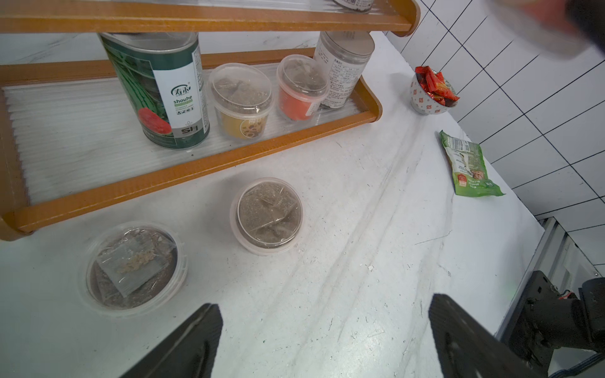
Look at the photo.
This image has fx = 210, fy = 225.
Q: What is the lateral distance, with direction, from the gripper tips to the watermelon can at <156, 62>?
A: left 12 cm
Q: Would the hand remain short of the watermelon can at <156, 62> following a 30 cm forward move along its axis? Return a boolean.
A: false
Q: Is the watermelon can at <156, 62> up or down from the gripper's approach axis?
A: up
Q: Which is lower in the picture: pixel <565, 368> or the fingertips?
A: pixel <565, 368>
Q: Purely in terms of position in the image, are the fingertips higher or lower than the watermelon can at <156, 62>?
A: lower
